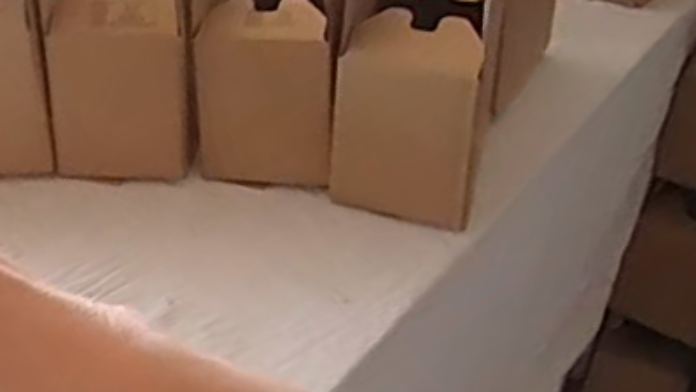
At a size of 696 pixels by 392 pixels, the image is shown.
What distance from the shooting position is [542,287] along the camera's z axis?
1388 millimetres

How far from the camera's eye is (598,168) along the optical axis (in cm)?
129.8

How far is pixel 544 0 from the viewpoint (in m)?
1.123

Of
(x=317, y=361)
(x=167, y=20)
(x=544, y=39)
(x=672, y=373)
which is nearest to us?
(x=317, y=361)

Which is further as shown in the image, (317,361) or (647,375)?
(647,375)

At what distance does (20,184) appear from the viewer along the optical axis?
0.769 m

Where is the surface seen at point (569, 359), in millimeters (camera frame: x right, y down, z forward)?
(306, 228, 1474)

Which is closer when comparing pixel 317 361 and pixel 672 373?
pixel 317 361

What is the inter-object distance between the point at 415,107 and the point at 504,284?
26.24 inches

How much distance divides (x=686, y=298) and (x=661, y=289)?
0.031 m

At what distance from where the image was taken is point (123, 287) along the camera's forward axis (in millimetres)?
680

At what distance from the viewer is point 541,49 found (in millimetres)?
1138

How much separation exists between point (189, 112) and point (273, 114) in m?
0.069

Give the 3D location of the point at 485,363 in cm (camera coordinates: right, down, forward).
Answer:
(18.3, 22.7, 141.2)

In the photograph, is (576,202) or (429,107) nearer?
(429,107)

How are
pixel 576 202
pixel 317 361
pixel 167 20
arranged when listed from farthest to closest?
pixel 576 202 → pixel 167 20 → pixel 317 361

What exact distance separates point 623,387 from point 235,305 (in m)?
0.983

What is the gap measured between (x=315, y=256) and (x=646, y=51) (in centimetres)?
65.1

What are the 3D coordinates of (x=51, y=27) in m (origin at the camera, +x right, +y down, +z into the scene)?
(-0.227, -0.129, 0.723)

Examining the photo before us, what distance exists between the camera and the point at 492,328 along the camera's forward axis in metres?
1.391

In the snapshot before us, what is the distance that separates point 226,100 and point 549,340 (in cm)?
79.4

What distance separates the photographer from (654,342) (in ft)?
4.788

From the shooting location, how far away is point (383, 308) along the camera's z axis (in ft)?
2.281
